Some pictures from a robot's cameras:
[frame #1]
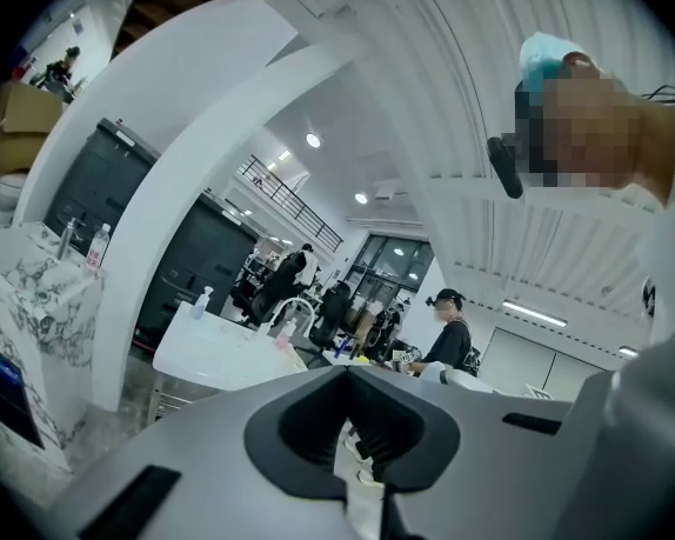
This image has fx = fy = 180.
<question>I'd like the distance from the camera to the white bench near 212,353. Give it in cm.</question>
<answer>About 58 centimeters.</answer>
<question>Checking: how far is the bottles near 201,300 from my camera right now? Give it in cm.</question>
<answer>About 72 centimeters.</answer>
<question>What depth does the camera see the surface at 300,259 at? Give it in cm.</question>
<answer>About 165 centimeters.</answer>
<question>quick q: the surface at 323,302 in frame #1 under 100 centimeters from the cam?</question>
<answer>No.</answer>
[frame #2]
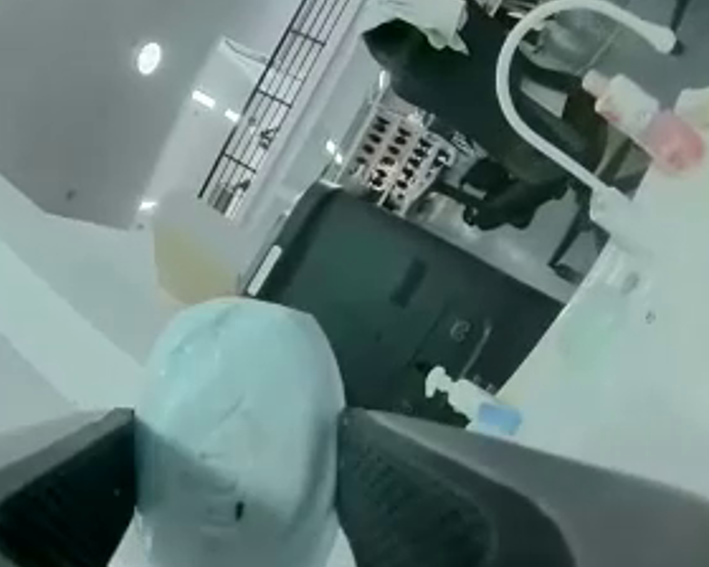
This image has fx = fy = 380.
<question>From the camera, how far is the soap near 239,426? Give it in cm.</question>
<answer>About 10 centimeters.</answer>
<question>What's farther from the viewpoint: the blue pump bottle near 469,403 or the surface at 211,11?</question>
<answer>The surface at 211,11.</answer>
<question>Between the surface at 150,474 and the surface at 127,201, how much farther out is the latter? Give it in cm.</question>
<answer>About 567 centimeters.</answer>
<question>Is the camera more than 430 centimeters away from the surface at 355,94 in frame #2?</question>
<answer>Yes.</answer>
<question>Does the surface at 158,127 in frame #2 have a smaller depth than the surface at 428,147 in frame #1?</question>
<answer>No.</answer>
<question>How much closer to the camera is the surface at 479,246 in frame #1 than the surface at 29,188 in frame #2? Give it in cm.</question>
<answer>177 centimeters.</answer>
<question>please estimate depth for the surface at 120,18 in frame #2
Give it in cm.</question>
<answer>About 358 centimeters.</answer>
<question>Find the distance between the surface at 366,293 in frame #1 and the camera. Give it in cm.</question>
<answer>About 631 centimeters.</answer>
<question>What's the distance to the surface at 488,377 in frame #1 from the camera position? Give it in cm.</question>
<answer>About 286 centimeters.</answer>
